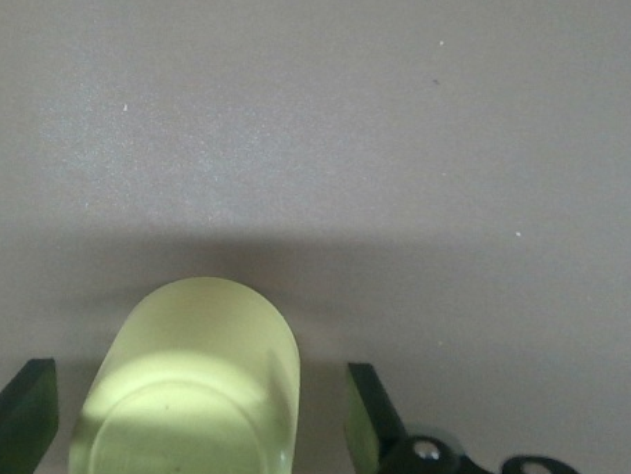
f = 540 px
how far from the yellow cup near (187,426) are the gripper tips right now 1.3 inches
